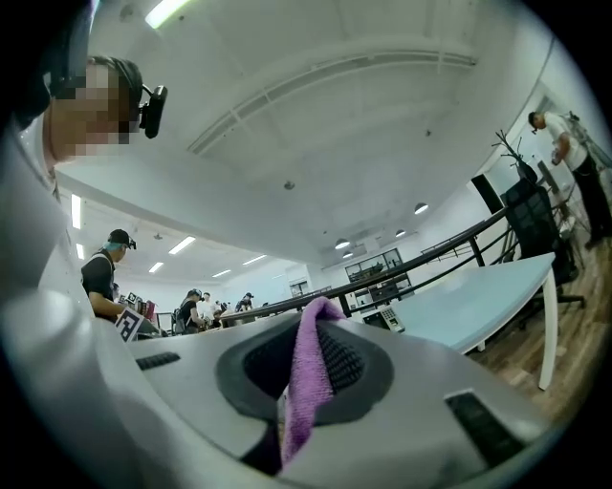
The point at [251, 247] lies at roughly 283.2 centimetres from the camera.
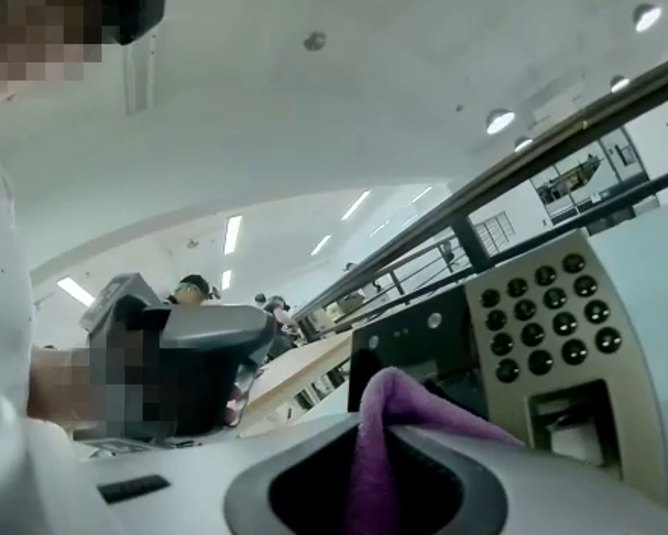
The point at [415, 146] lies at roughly 373.6 centimetres from the camera.
